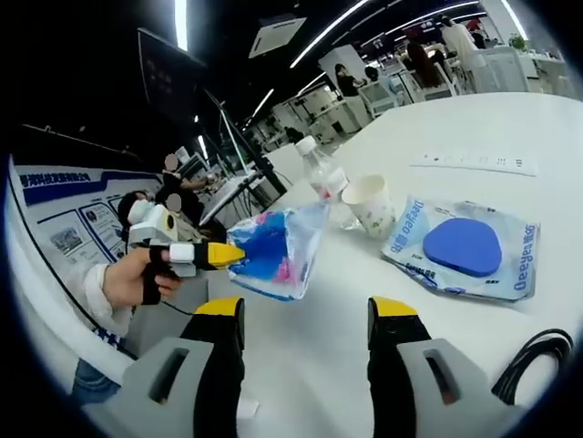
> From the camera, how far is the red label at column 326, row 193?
30.4 cm
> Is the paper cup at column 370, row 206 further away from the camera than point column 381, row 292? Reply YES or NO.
YES
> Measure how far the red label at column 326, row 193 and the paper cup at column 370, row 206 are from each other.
8.2 cm
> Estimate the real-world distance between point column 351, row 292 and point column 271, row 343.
14.2 cm
